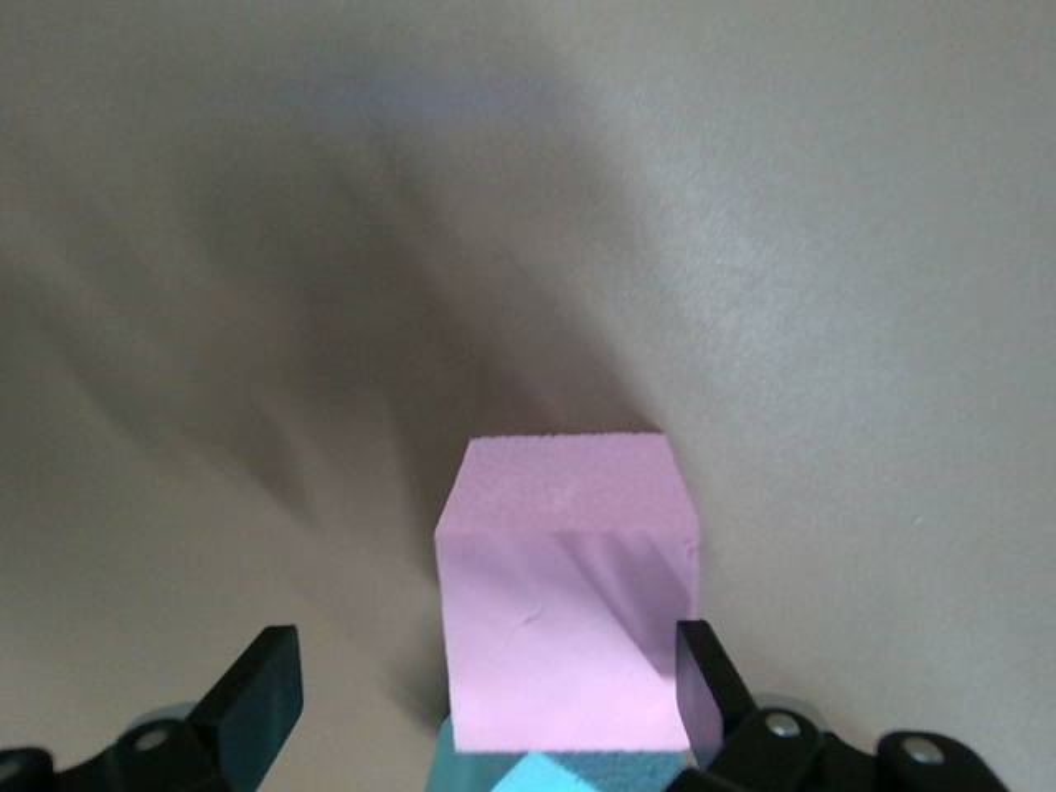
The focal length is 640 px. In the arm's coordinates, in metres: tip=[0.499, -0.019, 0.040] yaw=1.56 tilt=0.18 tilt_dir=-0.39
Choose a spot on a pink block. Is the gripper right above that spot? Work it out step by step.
Pink block: at (570, 535)
Going straight down, the gripper lands at: (489, 631)
Gap right in the picture ≈ 0.021 m
Gap up in the picture ≈ 0.035 m
Picture right, in the arm's axes = (cos(yaw), sin(yaw)) = (cos(1.56), sin(1.56)) = (0.011, 1.000)
Picture up, in the arm's axes = (-sin(yaw), cos(yaw)) = (-1.000, 0.011)
Move = gap right × picture right + gap up × picture up = 0.021 × (0.011, 1.000) + 0.035 × (-1.000, 0.011) = (-0.035, 0.021) m
Goal = tip + move = (0.499, -0.019) + (-0.035, 0.021) = (0.464, 0.002) m
Length of the move = √((-0.035)² + 0.021²) = 0.041 m
Lined up (within 0.02 m)? 0.041 ≥ 0.02, so no
